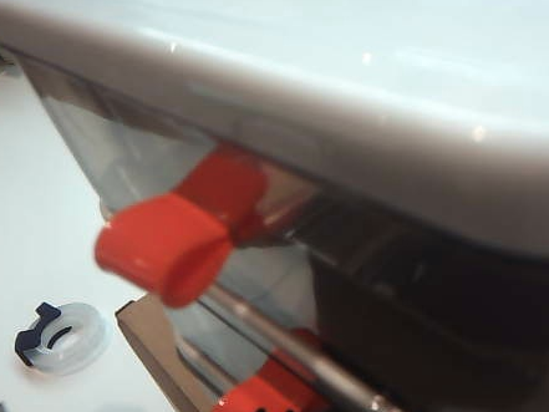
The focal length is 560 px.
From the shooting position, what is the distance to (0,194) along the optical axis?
570 mm

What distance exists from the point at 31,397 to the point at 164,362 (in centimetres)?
16.8

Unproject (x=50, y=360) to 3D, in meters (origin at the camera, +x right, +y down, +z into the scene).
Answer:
(-0.139, 0.097, 0.370)

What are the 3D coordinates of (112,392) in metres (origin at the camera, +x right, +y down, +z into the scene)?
(-0.095, 0.110, 0.345)

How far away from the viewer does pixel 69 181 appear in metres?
0.560

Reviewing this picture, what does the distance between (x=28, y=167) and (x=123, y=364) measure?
31.8 cm

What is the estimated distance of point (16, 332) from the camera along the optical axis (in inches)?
16.09

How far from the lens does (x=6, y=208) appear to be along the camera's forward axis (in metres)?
0.548

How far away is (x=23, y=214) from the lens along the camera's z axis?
0.532 m

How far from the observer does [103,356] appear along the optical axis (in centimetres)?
37.0

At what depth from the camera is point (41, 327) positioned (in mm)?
382

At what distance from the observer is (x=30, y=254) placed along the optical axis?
18.88 inches

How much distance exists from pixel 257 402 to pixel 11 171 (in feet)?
1.833

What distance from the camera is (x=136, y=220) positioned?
0.096m

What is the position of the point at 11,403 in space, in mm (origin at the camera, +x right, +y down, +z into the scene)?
(-158, 120, 360)
